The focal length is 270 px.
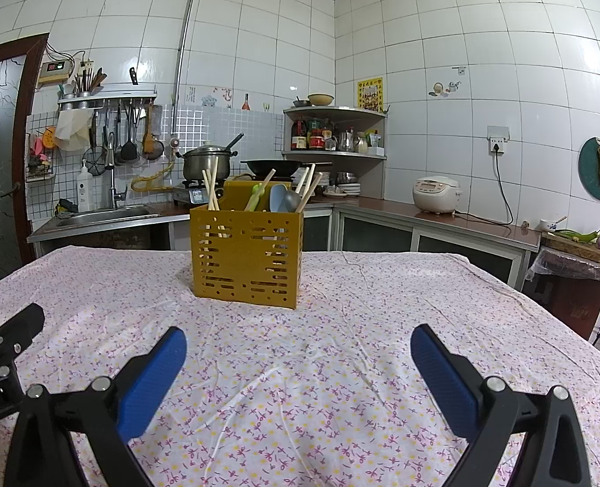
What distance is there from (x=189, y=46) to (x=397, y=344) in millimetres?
1884

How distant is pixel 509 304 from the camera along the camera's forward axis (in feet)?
1.175

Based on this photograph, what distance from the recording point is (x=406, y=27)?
144.6 centimetres

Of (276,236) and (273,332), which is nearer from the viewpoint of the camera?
(273,332)

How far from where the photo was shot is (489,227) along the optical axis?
108.3 centimetres

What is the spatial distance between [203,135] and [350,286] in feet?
4.896

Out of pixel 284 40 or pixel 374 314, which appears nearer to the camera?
pixel 374 314

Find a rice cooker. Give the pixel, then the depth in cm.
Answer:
(435, 195), 127.3 cm

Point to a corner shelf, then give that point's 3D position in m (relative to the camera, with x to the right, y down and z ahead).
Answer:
[335, 133], at (0.272, -0.853, 1.980)

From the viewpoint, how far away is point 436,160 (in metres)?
1.566

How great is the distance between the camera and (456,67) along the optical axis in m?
1.279

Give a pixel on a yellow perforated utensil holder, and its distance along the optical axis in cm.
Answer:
(245,256), 36.0 cm

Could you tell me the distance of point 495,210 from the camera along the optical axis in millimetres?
1307

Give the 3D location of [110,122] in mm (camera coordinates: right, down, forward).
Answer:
(-1033, -668, 1120)

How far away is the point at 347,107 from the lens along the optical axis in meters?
1.697

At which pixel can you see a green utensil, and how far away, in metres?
(255, 195), 0.396 metres

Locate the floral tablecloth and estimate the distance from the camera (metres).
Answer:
[340,332], 0.316 metres

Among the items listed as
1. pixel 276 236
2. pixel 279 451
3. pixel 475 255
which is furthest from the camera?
pixel 475 255

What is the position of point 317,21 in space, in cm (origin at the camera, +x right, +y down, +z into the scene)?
(15.9, -197.1, 182.4)

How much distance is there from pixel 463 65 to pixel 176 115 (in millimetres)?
1838

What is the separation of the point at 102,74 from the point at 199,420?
1.659 m

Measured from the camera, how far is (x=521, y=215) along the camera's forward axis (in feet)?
3.869
